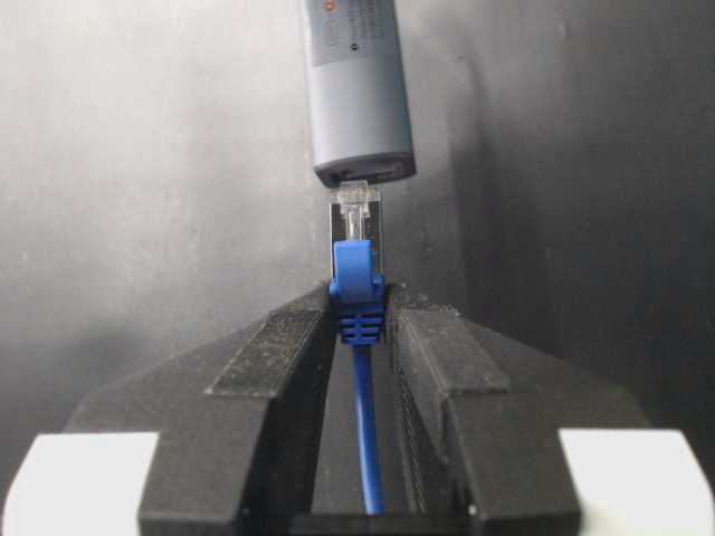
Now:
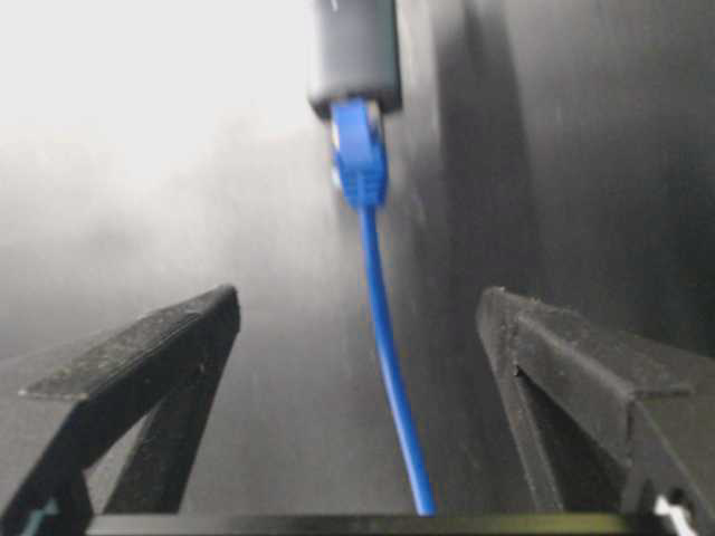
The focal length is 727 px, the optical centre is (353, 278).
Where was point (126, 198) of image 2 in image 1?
[105, 279]
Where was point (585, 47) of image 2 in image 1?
[585, 160]
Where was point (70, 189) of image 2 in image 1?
[47, 265]
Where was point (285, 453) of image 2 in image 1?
out of view
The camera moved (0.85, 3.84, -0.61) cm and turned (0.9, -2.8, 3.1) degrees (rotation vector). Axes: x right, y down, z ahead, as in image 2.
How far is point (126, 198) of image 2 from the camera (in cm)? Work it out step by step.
Match in image 1: (105, 279)
Lens distortion: small
Corrected for the turn = (105, 279) rotated by (-0.9, 2.8, -3.1) degrees = (145, 303)
Disparity in y = 303 - 198 = 105 px
Pixels from centre = 303 - 278 = 25 px
Depth = (focal length × move down - pixels from centre × move ahead) / disparity = (727 × 3.84 - 25 × (-0.61)) / 105 = (2791.68 - (-15.25)) / 105 = 2806.93 / 105 = 26.7 cm
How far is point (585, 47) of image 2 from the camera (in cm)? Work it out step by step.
Match in image 1: (585, 160)
Lens distortion: small
Corrected for the turn = (585, 160) rotated by (-0.9, 2.8, -3.1) degrees = (618, 156)
Disparity in y = 156 - 47 = 109 px
Pixels from centre = 156 - 278 = -122 px
Depth = (focal length × move down - pixels from centre × move ahead) / disparity = (727 × 3.84 - (-122) × (-0.61)) / 109 = (2791.68 - 74.42) / 109 = 2717.26 / 109 = 24.9 cm
